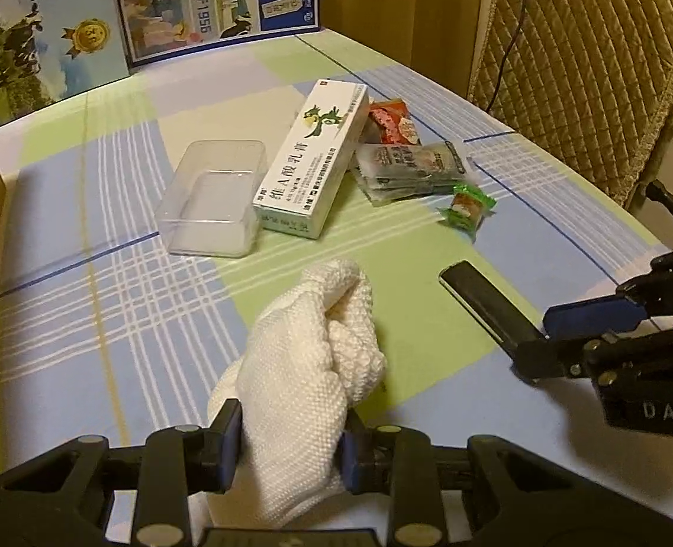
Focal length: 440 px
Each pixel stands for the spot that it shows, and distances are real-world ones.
Q1. Report the point-to-point distance between the point at column 111, row 402 and the point at column 668, row 338. Round it.
A1. ~23 centimetres

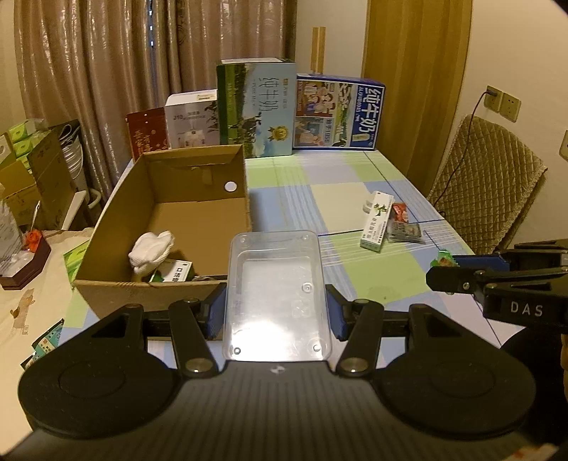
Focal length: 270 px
Q2. Report the point-to-point distance between the point at column 222, row 63 and the point at column 356, row 157. Round it.
A2. ~47 centimetres

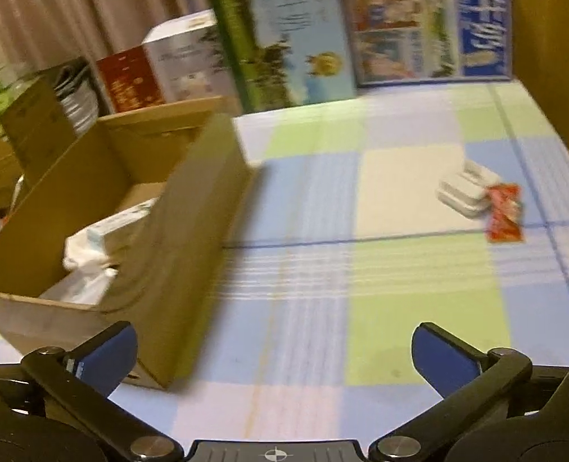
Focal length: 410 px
Q3. Report the point-to-point distance between the point at column 8, row 223 and the point at column 396, row 422. Round it.
A3. ~45 centimetres

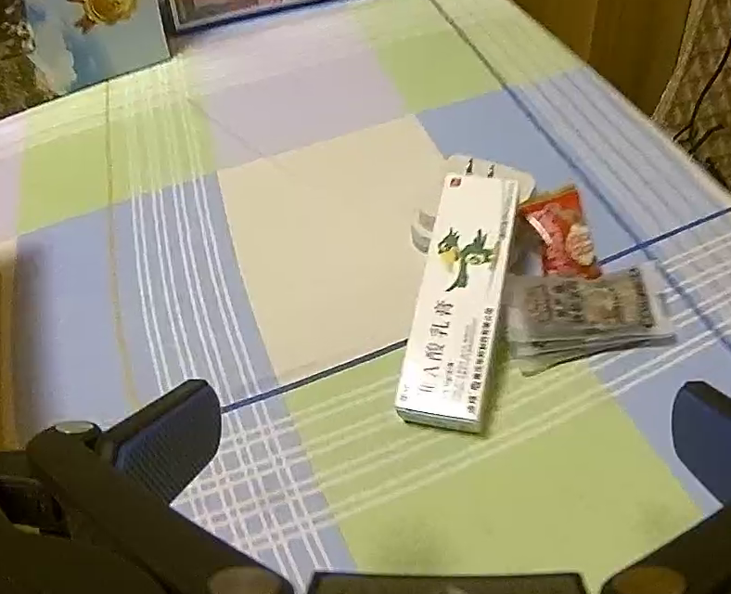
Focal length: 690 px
Q4. Report the point-to-point distance between the point at column 528, row 310 and the point at column 378, row 300. Round it.
A4. ~8 centimetres

